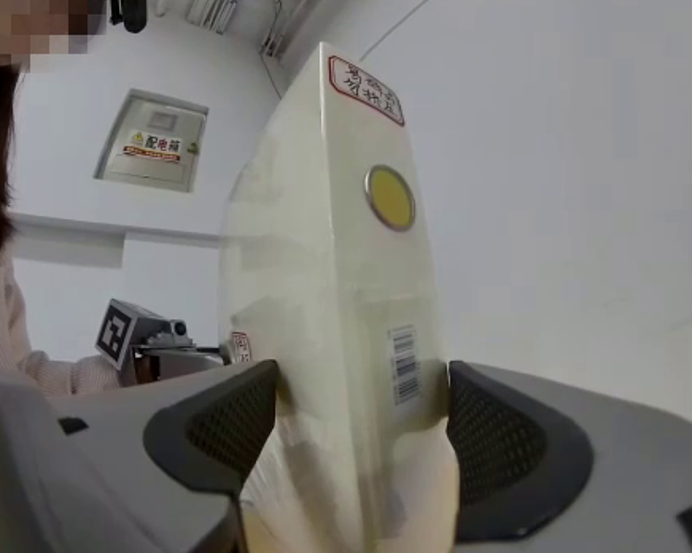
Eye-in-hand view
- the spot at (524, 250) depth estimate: 41 centimeters
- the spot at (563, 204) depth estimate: 34 centimeters
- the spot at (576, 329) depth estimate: 34 centimeters
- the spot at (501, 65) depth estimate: 37 centimeters
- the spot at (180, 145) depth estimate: 91 centimeters
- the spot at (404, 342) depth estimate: 8 centimeters
